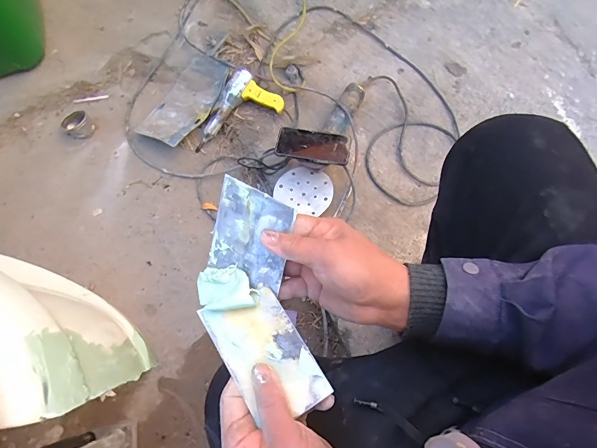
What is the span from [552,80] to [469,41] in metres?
0.241

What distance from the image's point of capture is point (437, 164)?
2.945 ft

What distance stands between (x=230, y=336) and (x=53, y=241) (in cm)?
72.8

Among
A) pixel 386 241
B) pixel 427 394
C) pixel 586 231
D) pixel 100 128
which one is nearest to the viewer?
pixel 586 231

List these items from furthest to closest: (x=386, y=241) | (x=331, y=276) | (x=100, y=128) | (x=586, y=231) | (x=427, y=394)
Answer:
1. (x=100, y=128)
2. (x=386, y=241)
3. (x=427, y=394)
4. (x=586, y=231)
5. (x=331, y=276)

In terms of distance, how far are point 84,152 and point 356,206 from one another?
726 mm

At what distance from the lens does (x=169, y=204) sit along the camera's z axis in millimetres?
913

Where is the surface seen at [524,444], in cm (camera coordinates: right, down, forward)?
(13.3, 13.0, 21.2)

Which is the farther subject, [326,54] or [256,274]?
[326,54]

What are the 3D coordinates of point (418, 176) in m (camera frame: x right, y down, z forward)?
(0.296, -0.118, 0.891)

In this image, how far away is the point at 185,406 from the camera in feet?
2.530

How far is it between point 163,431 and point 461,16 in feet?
4.267

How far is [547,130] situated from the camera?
0.377m

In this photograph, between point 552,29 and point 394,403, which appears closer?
point 394,403

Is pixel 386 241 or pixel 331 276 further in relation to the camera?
pixel 386 241

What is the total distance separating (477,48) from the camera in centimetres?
100.3

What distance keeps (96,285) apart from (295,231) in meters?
0.673

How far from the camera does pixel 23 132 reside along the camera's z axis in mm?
961

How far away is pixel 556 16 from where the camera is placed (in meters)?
1.013

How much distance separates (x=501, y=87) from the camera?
962 mm

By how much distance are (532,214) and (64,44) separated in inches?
48.16

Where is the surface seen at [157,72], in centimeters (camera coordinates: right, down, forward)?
(-40.1, -43.3, 102.7)

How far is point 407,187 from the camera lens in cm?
88.3
